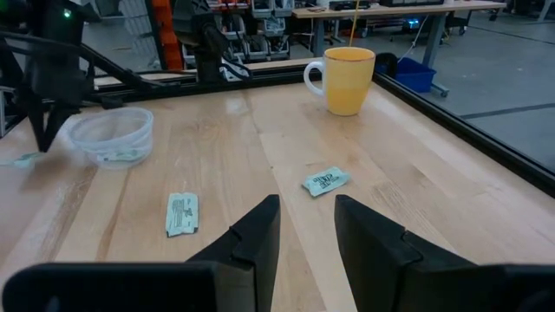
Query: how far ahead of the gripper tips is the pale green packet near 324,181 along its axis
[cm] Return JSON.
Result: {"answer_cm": 21.7}
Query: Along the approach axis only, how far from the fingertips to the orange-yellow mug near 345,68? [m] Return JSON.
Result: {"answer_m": 0.365}
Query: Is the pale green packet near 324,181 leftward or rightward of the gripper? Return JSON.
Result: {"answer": "right"}
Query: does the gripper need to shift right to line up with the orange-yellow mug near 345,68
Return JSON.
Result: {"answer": true}
